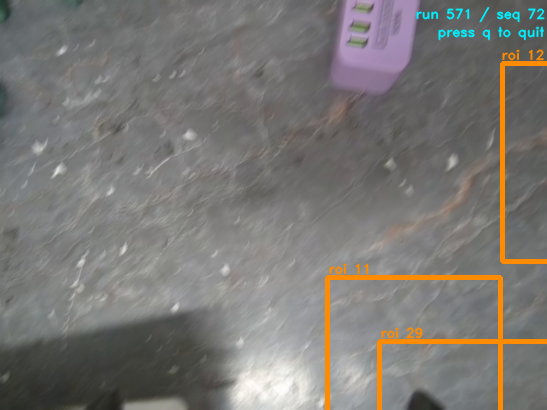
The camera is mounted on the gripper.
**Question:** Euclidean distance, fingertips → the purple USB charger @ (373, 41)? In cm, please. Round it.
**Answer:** It measures 21 centimetres.

